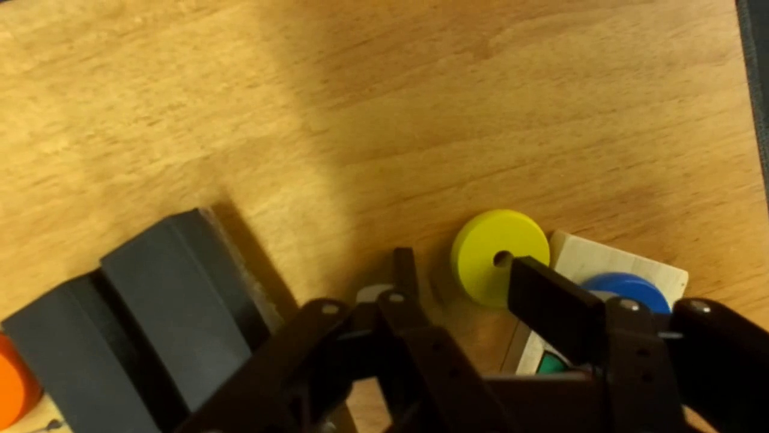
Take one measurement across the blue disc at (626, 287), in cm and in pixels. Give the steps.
Physical span ≈ 2.6 cm
Edges: (594, 276), (667, 301)
Span in pixels = √((667 - 594)² + (301 - 276)²) = 77 px
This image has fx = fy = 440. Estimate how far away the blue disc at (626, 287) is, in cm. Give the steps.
Depth = focal length · physical span / span in pixels = 440 · 2.6 / 77 = 14.9 cm
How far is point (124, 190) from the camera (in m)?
0.16
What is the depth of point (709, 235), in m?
0.18
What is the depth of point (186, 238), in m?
0.13
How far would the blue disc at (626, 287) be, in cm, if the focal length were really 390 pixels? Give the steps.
Depth = focal length · physical span / span in pixels = 390 · 2.6 / 77 = 13.2 cm
